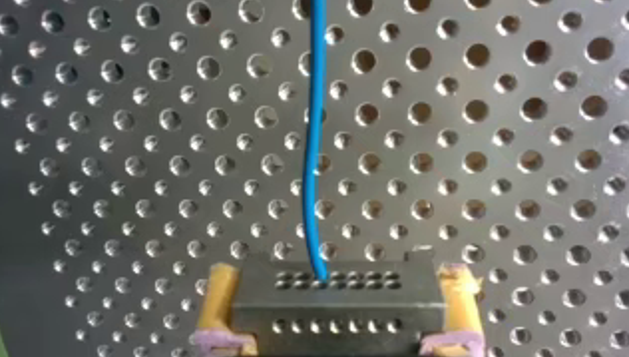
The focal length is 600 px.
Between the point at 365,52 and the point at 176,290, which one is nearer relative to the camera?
the point at 365,52

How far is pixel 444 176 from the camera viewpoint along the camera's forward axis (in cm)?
23.3

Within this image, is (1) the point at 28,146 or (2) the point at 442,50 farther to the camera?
(1) the point at 28,146

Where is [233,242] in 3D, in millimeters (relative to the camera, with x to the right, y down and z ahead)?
(-35, 28, 263)

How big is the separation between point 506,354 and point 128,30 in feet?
0.68

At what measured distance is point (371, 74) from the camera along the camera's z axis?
22.2cm

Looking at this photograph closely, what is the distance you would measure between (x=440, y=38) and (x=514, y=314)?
0.12 meters

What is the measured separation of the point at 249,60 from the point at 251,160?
1.59 inches

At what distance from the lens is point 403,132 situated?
0.23m

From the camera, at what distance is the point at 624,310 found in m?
0.24

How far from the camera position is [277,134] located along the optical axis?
9.39 inches

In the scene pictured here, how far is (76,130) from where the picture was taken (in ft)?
0.83

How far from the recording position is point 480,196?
0.23m

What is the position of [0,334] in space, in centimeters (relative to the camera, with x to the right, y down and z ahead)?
(-16.1, 8.0, 31.1)

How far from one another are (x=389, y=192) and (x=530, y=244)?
60 mm

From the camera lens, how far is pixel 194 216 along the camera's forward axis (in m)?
0.26
